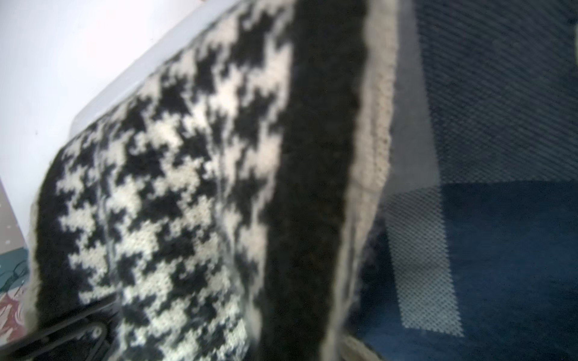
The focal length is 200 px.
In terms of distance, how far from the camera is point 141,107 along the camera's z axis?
0.079m

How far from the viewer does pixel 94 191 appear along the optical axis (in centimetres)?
9.7

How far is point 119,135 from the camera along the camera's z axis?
8.3 cm

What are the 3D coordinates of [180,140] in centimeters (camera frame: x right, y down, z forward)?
(-4.1, -1.4, 7.7)

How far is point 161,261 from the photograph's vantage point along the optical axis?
0.086 m

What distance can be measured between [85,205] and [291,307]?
0.110 metres

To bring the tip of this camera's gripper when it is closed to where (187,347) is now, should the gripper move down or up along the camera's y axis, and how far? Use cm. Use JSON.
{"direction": "down", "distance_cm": 2.1}

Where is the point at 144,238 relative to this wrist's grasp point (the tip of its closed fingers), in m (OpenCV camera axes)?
(-0.062, -0.027, -0.010)

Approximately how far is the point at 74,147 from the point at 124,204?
48mm

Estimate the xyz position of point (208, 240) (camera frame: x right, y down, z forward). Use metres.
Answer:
(-0.034, 0.025, 0.087)

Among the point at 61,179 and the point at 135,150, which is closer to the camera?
the point at 135,150

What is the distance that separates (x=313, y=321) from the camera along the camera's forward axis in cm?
6.2

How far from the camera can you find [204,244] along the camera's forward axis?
8.7 cm

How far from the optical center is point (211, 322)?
89mm

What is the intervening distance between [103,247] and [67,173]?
3.9 centimetres

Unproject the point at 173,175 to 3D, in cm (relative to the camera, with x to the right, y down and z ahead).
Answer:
(-4.6, -0.1, 8.0)

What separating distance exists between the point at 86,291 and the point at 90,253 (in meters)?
0.016

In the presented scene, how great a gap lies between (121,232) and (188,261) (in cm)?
3.0

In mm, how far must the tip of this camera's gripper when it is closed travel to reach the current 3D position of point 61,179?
127

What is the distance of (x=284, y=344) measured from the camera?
0.061 metres

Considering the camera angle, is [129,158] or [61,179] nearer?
[129,158]

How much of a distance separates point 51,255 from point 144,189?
7.1cm

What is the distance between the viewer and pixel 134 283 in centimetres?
8.7
